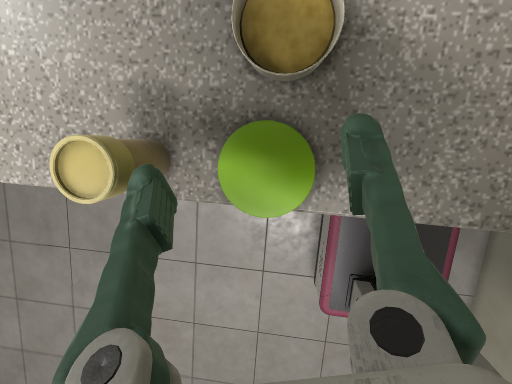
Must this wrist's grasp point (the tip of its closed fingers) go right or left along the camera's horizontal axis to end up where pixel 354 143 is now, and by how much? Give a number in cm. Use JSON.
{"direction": "right", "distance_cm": 4.2}

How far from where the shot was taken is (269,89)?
184 mm

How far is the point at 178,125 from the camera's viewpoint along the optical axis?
0.640 ft

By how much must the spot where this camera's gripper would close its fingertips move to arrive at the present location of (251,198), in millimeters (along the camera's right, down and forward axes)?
(-1, 18, 55)

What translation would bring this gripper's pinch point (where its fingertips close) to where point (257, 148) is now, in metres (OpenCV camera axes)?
(0.003, -0.016, 0.048)

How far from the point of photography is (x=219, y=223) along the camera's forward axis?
3.711 feet

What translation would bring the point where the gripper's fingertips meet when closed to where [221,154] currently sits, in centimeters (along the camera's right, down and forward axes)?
(-2.2, -1.3, 5.1)

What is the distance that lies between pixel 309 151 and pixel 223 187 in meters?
0.065

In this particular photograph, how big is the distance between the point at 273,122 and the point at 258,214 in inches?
2.55

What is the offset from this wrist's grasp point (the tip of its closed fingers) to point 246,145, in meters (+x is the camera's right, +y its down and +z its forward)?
(-0.004, -0.019, 0.048)

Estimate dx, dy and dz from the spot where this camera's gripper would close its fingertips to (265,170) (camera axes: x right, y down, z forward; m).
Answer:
(0.009, -0.002, 0.050)

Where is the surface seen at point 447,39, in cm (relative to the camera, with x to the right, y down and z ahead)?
(12.0, -9.5, 16.7)

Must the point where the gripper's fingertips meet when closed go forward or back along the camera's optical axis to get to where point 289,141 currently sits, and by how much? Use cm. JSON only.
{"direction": "forward", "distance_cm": 4.5}

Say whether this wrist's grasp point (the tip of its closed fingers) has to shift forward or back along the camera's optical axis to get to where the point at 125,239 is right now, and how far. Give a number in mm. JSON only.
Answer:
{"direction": "back", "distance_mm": 36}

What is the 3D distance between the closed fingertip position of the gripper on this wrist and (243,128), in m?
0.056

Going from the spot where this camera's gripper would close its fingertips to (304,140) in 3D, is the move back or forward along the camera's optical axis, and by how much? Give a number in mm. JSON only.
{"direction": "forward", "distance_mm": 44}

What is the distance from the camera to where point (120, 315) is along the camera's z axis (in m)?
0.075

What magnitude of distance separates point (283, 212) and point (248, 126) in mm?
64

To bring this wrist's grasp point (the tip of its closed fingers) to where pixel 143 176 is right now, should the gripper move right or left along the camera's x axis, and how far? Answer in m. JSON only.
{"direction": "left", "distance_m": 0.051}

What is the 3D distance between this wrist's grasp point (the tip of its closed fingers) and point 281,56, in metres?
0.080
